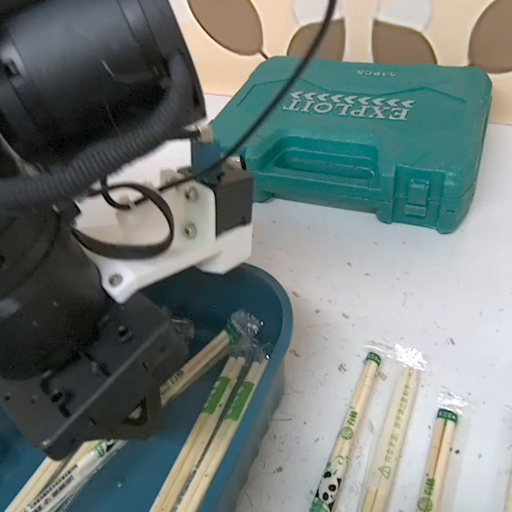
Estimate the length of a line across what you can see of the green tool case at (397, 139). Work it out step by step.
Physical size ~ 18.8 cm
Opposite edges: (269, 118), (481, 154)
Size in pixels = sqrt((481 - 269)**2 + (154 - 118)**2) = 215 px
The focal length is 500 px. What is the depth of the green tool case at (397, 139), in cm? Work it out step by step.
Distance = focal length * physical size / size in pixels = 500 * 18.8 / 215 = 43.7 cm
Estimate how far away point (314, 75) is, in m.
0.512
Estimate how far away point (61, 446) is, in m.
0.189
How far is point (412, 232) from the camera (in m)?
0.418
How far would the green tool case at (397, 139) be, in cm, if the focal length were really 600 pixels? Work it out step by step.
Distance = focal length * physical size / size in pixels = 600 * 18.8 / 215 = 52.5 cm
